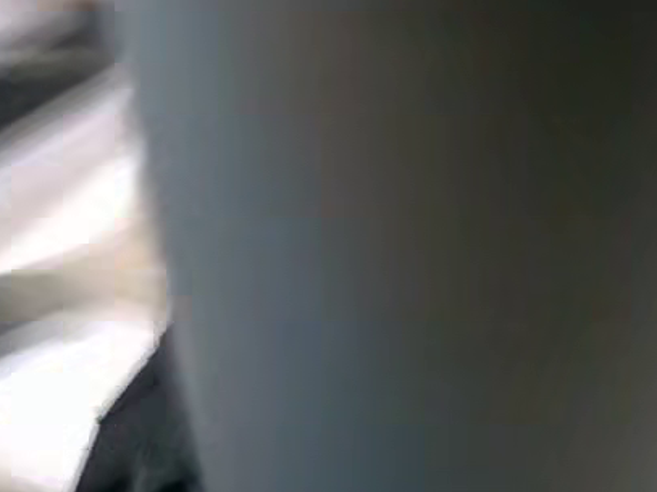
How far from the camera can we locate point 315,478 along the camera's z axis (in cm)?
6.3

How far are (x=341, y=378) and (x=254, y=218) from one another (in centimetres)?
1.5

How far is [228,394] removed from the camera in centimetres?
6.3

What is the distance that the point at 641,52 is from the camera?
0.127 feet

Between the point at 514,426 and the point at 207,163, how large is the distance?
0.032 m

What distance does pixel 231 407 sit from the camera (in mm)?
63

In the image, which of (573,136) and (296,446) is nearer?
(573,136)

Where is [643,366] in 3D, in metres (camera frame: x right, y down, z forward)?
(0.024, 0.009, 0.052)

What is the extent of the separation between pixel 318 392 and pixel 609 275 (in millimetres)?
25

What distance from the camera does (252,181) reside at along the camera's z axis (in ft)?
0.163

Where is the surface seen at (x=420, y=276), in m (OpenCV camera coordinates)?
(0.007, 0.002, 0.049)

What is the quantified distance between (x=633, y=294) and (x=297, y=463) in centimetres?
3.3

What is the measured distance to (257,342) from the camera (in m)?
0.058

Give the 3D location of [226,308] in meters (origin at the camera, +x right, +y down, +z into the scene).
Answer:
(-0.009, 0.005, 0.058)

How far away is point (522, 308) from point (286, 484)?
0.097ft

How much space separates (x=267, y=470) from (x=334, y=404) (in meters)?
0.012

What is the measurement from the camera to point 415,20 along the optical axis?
1.51 inches

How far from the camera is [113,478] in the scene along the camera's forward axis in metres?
0.069

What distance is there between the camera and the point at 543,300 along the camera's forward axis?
0.049 m

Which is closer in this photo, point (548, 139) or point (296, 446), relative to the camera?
point (548, 139)
